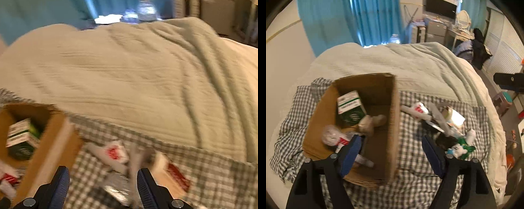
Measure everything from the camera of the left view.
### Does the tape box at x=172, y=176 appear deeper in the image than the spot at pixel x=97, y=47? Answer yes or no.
no

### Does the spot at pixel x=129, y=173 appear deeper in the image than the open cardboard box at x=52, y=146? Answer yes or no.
yes

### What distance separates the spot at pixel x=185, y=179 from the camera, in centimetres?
The spot at pixel x=185, y=179 sits about 32.4 centimetres away.

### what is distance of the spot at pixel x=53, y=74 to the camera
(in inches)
Roughly 23.4 inches.

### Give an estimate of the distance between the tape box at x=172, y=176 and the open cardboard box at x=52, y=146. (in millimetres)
I get 259 millimetres.

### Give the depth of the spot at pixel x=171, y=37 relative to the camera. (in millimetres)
I'd say 619 millimetres.

